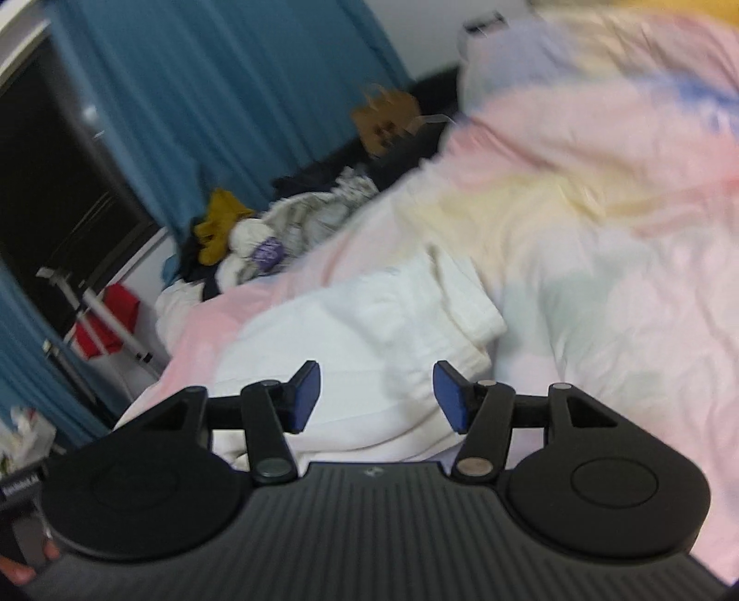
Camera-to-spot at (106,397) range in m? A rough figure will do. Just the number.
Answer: 1.3
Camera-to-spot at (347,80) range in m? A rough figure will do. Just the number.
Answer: 1.4
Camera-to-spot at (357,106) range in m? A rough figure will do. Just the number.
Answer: 1.5
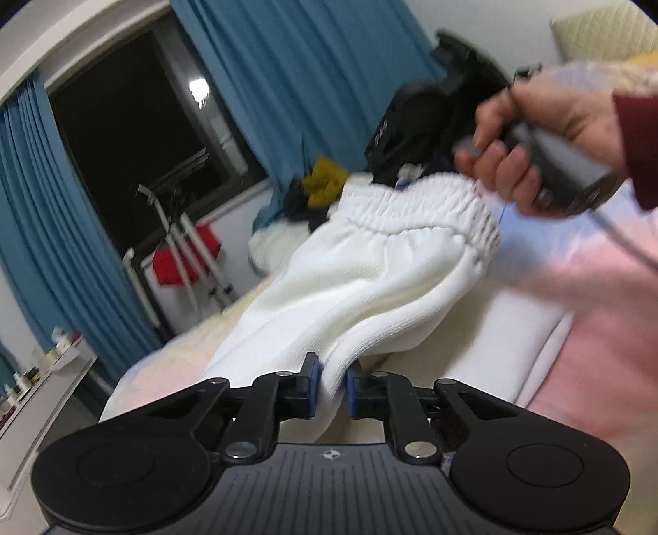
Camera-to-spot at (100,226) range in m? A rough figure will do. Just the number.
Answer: 1.3
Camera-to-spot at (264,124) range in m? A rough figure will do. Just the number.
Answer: 1.3
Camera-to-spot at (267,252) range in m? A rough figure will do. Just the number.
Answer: 1.2
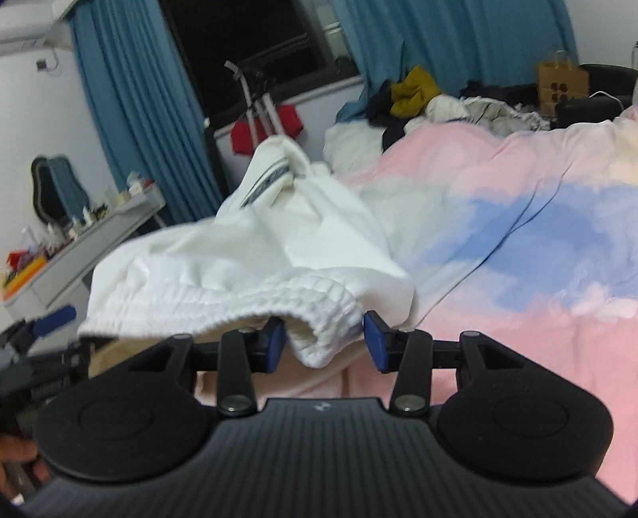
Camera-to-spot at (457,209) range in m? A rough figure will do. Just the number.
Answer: 0.4
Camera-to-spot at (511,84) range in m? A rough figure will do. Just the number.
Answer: 1.2
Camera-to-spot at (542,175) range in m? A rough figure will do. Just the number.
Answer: 0.4
